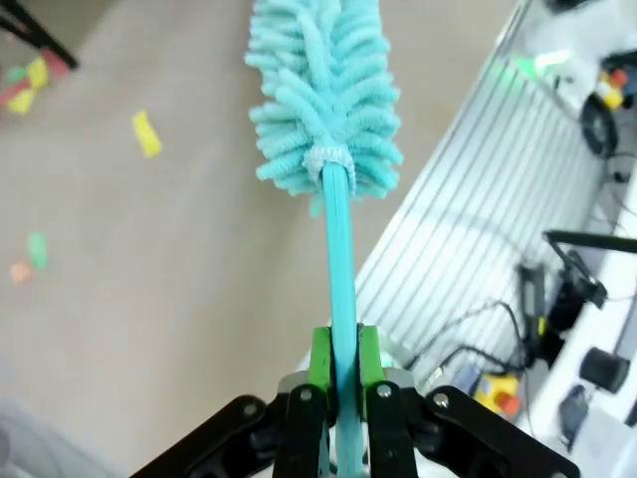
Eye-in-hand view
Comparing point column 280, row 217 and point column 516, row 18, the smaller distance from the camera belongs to point column 280, row 217.
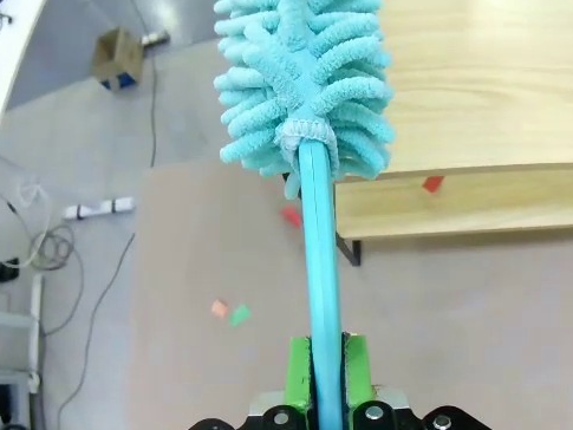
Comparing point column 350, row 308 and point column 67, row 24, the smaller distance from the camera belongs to point column 350, row 308.
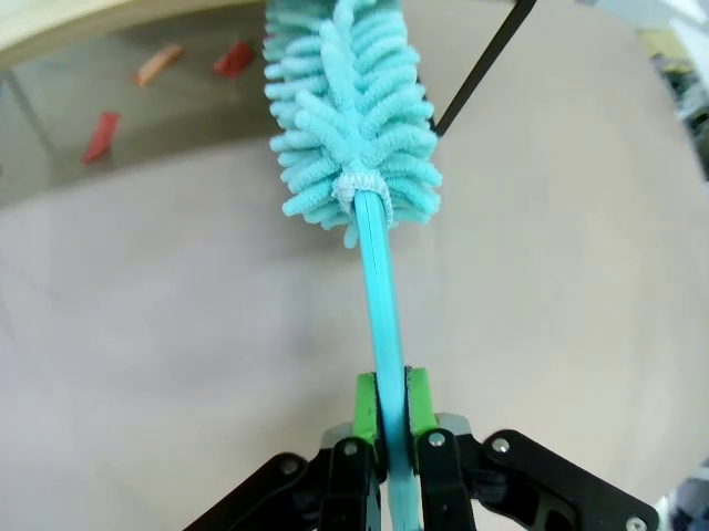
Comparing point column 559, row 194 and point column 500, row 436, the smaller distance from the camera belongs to point column 500, row 436.
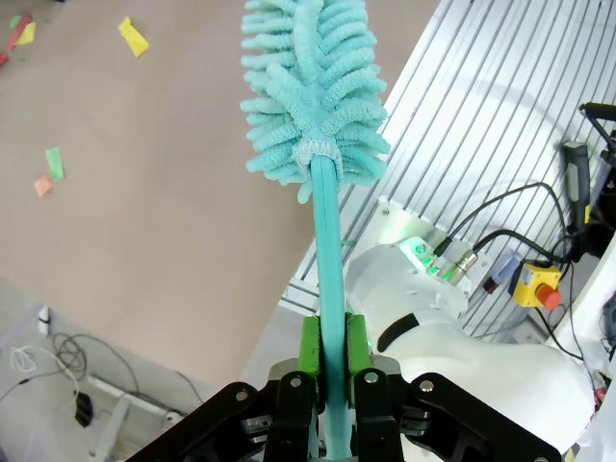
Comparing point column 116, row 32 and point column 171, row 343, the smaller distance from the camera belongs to point column 116, row 32.
